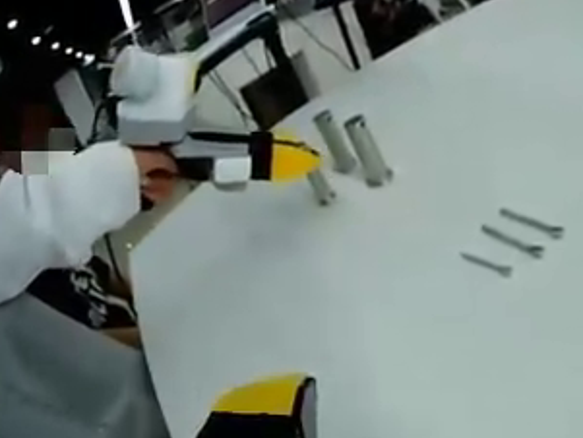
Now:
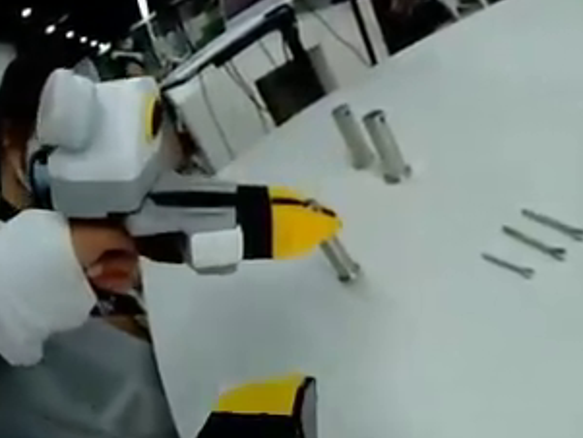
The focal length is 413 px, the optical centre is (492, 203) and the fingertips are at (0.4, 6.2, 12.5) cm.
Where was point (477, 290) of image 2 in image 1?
[459, 291]
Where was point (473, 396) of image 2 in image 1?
[455, 393]
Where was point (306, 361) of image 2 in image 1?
[299, 362]
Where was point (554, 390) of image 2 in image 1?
[534, 387]
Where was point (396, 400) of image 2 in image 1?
[382, 397]
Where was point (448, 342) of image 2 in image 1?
[430, 340]
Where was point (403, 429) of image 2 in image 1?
[390, 426]
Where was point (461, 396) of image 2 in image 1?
[444, 393]
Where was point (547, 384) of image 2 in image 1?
[527, 381]
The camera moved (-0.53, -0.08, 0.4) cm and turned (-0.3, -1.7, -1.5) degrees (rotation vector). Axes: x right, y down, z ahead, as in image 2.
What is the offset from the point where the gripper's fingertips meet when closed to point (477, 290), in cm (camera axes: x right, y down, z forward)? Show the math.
Match in image 1: (459, 291)
Lens distortion: small
Corrected for the turn = (459, 291) rotated by (0.3, 1.7, 1.5) degrees = (469, 288)
Parallax in x = 469 - 477 = -8 px, too small to triangulate
Depth by eye ≈ 24.3 cm
Right of the camera = (x - centre x) · depth / focal length = (477 - 492) · 24.3 / 413 = -0.9 cm
Down from the camera = (y - centre y) · depth / focal length = (290 - 203) · 24.3 / 413 = 5.1 cm
From the fingertips = (right, down, depth) - fingertips = (-0.9, 5.1, 24.3) - (0.4, 6.2, 12.5) = (-1.3, -1.1, 11.8) cm
If I closed now, would that point be between the fingertips? no
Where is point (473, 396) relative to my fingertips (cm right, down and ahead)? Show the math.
Match in image 1: (455, 393)
Lens distortion: too large to triangulate
Depth by eye ≈ 18.8 cm
Right of the camera ≈ -1.0 cm
Down from the camera ≈ 9.5 cm
From the fingertips = (right, down, depth) - fingertips = (-1.0, 9.5, 18.8) - (0.4, 6.2, 12.5) = (-1.4, 3.3, 6.3) cm
If I closed now, would that point be between the fingertips? no
